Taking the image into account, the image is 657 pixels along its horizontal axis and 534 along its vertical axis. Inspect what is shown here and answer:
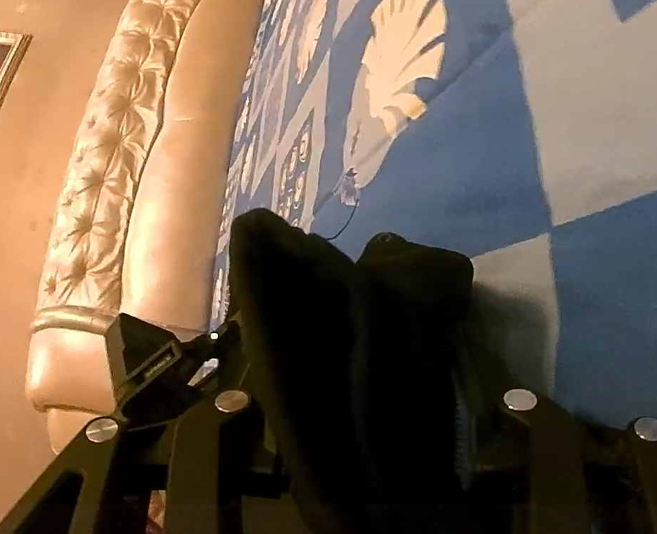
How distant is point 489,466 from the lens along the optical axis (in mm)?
67

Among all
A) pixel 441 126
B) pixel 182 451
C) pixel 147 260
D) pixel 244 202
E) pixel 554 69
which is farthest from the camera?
pixel 147 260

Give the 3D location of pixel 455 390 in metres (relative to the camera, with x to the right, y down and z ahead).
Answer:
(0.027, 0.027, 0.089)

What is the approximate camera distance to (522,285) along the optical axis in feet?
0.376

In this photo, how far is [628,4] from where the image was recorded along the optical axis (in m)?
0.077

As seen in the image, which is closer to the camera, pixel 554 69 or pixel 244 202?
pixel 554 69

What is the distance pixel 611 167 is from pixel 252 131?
3.022ft

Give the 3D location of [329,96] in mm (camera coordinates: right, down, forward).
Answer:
(-1, -143, 349)

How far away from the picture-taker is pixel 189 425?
0.250ft

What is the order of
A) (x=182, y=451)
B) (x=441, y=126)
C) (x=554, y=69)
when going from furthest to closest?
1. (x=441, y=126)
2. (x=554, y=69)
3. (x=182, y=451)

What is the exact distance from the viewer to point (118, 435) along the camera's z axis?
0.239ft

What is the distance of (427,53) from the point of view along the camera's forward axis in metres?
0.185

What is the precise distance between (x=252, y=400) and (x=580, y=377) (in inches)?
2.99

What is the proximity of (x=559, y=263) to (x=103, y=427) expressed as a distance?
4.42 inches

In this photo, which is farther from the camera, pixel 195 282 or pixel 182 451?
pixel 195 282

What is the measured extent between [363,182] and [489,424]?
0.605 feet

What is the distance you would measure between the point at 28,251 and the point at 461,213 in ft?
5.243

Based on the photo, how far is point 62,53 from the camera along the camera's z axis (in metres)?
1.406

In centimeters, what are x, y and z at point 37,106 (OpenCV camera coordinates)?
(-117.0, -56.8, 135.8)

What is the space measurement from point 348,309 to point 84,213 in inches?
51.02

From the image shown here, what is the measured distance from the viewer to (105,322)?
1.054 metres

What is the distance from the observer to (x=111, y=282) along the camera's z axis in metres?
1.097

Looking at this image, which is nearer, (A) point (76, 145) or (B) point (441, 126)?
(B) point (441, 126)
